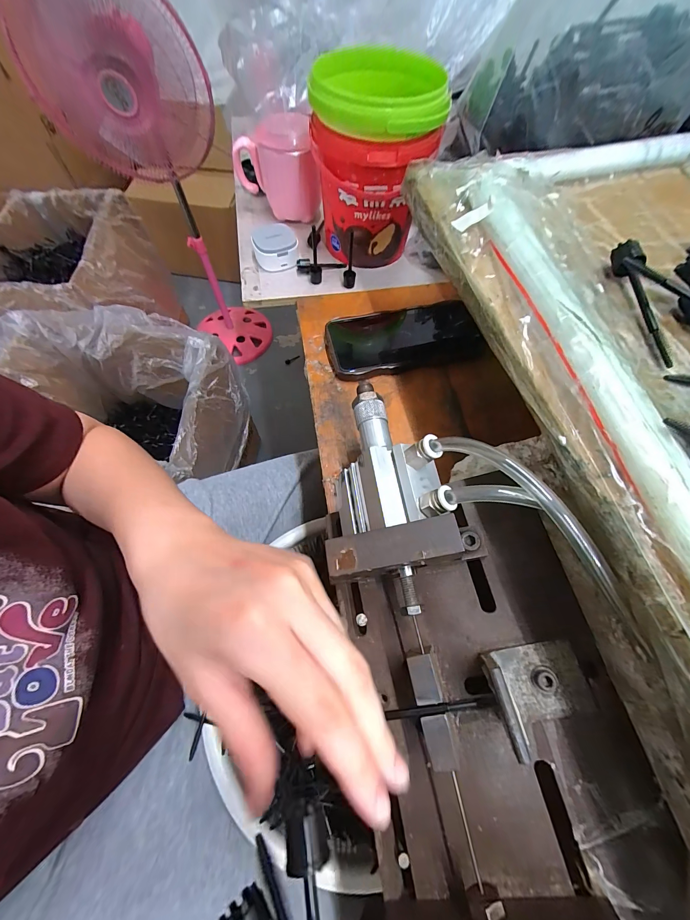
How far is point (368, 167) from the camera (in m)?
0.31
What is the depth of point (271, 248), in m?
0.39
